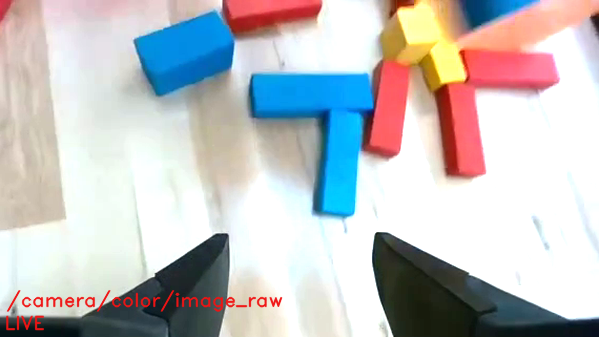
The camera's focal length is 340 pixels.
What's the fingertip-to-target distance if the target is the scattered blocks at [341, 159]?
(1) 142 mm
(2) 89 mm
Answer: 1
